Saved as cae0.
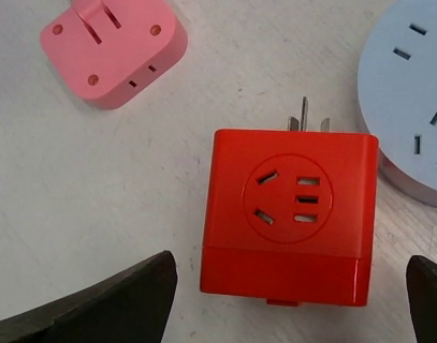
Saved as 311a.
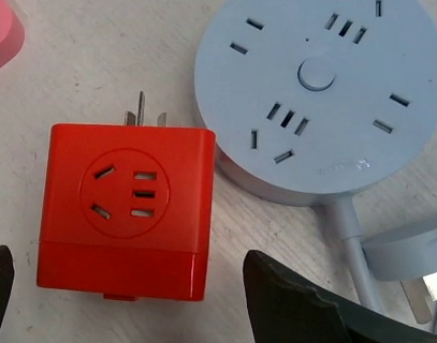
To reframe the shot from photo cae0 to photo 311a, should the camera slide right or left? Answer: Right
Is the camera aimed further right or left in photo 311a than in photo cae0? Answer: Right
